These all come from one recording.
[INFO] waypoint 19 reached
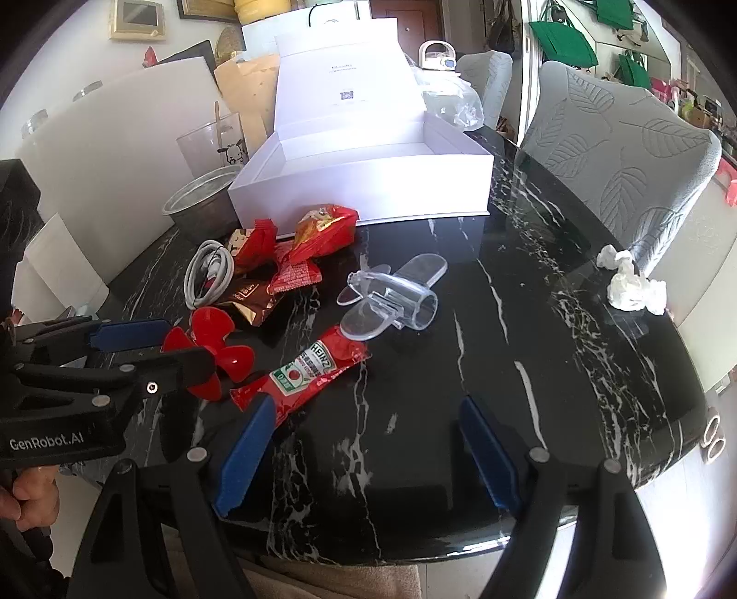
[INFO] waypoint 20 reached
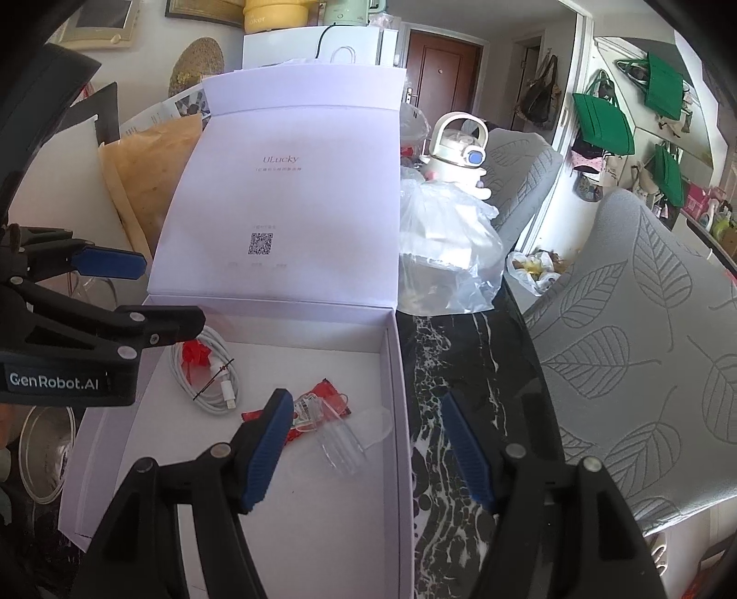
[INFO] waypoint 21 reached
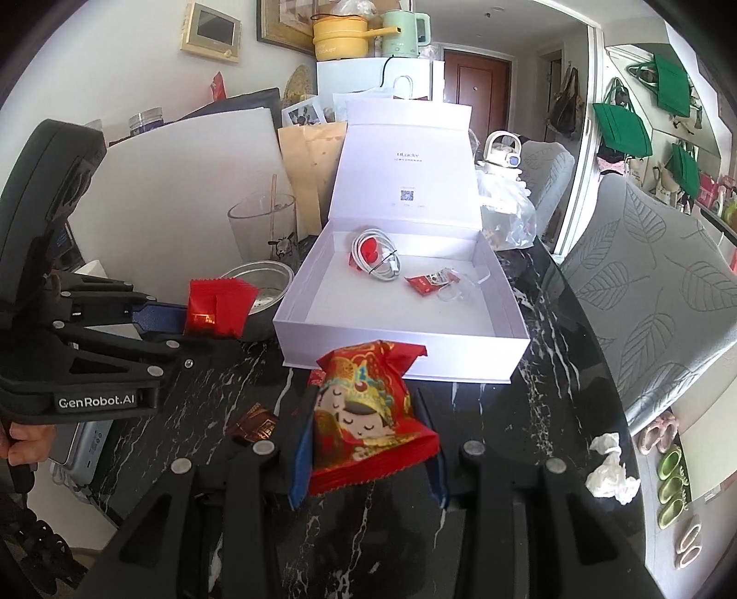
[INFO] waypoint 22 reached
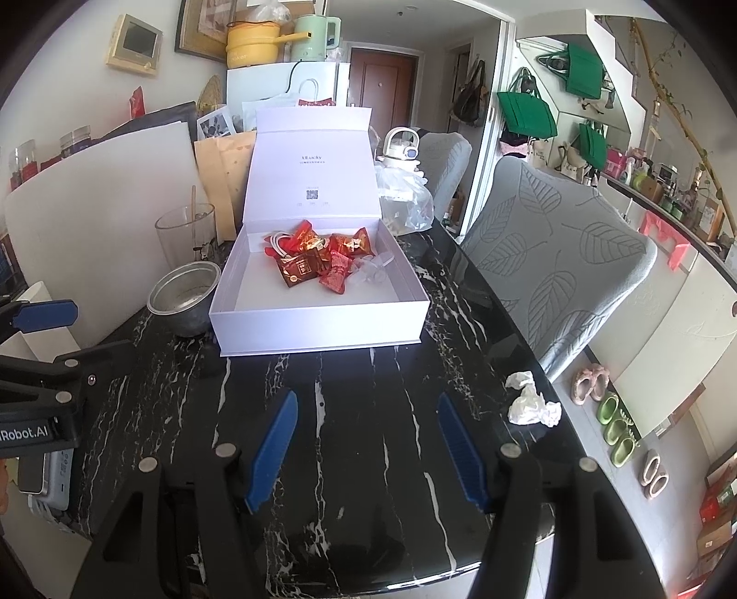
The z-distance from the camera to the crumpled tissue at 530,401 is 0.242 m.
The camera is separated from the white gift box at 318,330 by 0.277 m.
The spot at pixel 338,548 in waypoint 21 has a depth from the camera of 0.146 m.
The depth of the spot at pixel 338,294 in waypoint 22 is 0.367 m.
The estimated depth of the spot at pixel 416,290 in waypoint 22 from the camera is 0.314 m.
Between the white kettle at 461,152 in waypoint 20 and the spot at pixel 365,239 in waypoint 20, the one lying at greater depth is the white kettle at 461,152 in waypoint 20.
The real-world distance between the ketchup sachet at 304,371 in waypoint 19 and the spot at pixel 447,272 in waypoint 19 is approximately 0.115 m.
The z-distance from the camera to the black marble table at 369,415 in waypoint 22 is 0.245 m.
